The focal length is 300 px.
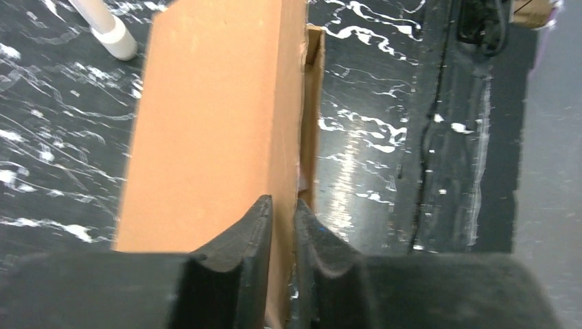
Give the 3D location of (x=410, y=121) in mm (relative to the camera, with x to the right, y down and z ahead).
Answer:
(164, -60, 389)

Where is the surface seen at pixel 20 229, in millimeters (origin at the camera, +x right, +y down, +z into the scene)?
(-296, 69, 327)

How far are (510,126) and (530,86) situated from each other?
0.070m

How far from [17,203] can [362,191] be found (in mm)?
400

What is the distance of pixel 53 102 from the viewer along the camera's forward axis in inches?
14.12

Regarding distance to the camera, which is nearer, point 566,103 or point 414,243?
point 414,243

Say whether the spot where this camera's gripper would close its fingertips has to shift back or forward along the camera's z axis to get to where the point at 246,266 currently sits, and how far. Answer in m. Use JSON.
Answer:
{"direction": "back", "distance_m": 0.083}

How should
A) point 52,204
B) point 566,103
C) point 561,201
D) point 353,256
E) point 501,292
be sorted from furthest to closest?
point 566,103
point 561,201
point 52,204
point 353,256
point 501,292

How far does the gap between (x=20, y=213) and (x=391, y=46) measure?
50.1cm

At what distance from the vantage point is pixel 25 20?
37.8cm

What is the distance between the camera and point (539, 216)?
0.368 m

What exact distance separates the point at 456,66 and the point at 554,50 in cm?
15.0

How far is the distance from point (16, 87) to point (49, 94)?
0.041 meters

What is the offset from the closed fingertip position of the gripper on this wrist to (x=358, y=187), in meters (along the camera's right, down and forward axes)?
(0.092, 0.007, 0.214)

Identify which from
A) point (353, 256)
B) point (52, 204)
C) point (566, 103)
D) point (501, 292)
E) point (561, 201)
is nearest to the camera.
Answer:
point (501, 292)

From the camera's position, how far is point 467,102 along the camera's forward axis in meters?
0.398

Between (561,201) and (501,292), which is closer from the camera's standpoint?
(501,292)

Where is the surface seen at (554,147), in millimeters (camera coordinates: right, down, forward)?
(358, -27, 389)

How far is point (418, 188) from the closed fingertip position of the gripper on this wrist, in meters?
0.280

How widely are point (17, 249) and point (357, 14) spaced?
1.669 ft

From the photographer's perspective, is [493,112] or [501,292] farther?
[493,112]

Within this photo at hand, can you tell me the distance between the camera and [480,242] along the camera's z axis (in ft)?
1.172

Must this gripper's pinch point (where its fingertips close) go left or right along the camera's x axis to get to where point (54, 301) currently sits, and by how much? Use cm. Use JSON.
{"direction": "left", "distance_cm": 2.1}

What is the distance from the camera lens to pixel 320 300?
0.166 feet

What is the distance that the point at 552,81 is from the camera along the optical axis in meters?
0.409

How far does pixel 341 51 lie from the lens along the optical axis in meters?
0.399

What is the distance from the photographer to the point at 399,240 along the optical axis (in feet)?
1.166
